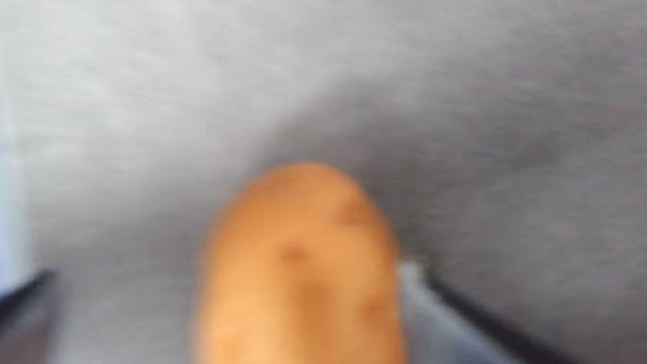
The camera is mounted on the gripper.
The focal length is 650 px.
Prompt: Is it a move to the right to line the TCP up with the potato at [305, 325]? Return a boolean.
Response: true

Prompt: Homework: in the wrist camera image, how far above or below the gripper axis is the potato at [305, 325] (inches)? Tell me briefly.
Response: Looks like 1.0 inches down.

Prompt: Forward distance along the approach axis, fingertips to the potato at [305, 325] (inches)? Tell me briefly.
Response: Something like 0.8 inches.

